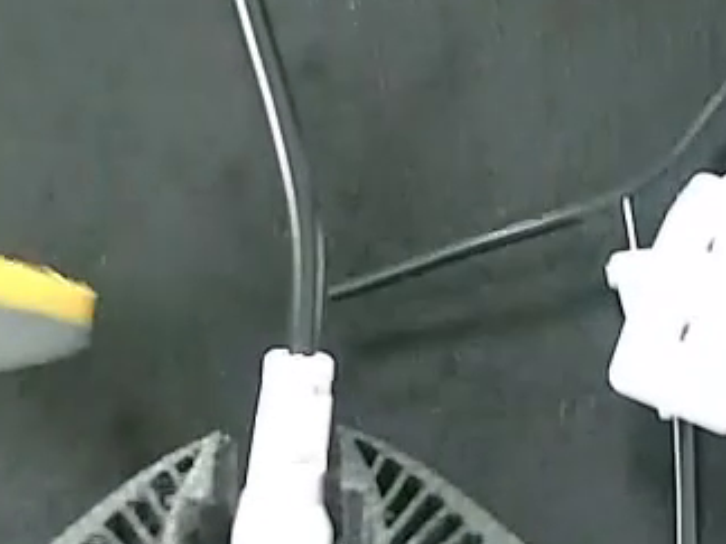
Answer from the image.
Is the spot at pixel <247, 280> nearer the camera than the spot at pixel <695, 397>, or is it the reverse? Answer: spot at pixel <695, 397>
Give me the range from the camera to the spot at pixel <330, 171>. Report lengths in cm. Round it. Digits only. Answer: 27
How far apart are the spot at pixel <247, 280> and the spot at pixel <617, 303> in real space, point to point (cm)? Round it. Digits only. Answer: 9
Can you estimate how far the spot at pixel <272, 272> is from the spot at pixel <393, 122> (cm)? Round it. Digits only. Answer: 5
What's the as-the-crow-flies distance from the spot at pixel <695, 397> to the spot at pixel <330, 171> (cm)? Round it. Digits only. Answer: 11
